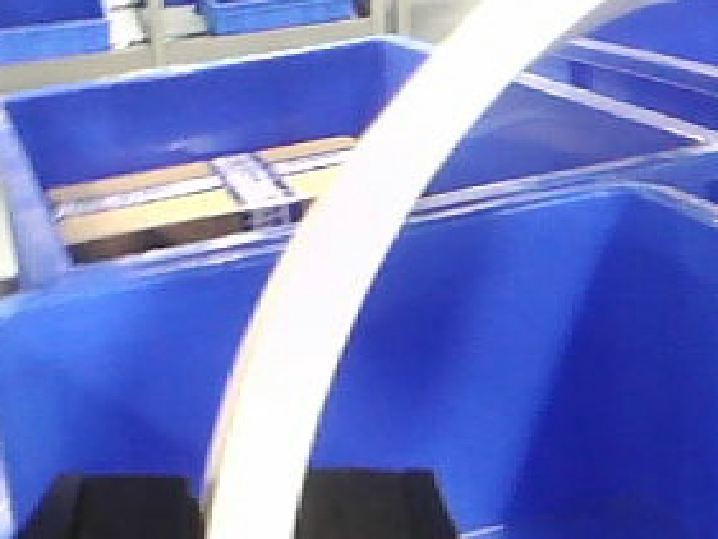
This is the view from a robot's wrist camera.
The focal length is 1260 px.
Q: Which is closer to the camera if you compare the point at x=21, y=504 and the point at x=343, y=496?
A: point at x=343, y=496
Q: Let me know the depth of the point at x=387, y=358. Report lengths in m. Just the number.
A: 0.578
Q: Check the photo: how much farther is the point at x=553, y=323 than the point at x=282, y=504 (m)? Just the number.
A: 0.499
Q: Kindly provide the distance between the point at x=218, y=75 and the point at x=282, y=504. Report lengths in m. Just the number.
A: 0.895
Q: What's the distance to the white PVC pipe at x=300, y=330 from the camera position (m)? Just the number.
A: 0.107
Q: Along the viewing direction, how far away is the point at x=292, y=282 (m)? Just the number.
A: 0.106
